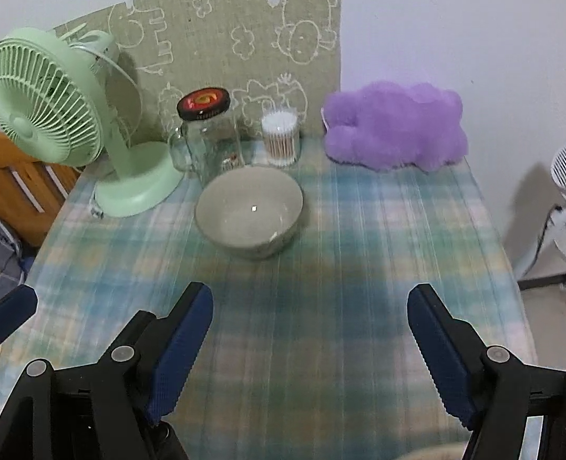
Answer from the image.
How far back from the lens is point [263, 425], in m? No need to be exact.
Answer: 0.27
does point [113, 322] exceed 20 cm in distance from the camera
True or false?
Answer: True
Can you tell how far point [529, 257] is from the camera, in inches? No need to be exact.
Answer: 21
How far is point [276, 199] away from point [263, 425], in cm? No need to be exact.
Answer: 26
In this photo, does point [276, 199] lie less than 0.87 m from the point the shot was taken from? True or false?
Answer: True
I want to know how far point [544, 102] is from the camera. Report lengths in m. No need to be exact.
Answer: 0.43
